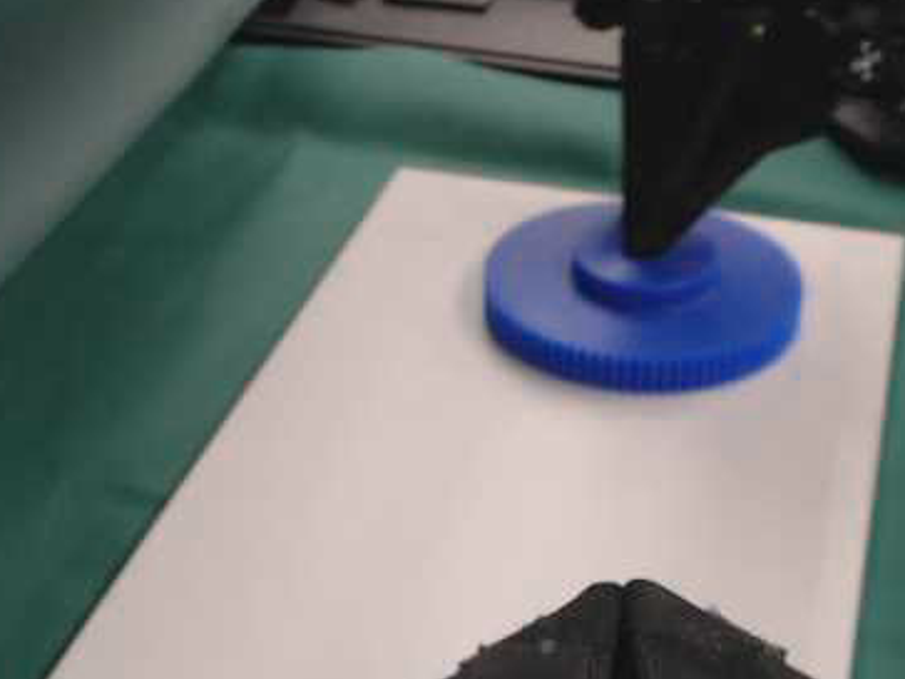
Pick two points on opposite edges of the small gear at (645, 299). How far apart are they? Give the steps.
True size ≈ 11.1 cm
Opposite edges: (484, 281), (800, 317)
Apparent size = √((800 - 484)² + (317 - 281)²) = 318 px
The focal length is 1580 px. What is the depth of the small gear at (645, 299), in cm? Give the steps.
Depth = focal length · true size / apparent size = 1580 · 11.1 / 318 = 55.2 cm
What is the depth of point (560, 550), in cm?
46.5
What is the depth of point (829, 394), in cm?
53.6
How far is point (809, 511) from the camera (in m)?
0.48
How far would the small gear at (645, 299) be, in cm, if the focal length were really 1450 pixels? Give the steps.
Depth = focal length · true size / apparent size = 1450 · 11.1 / 318 = 50.6 cm
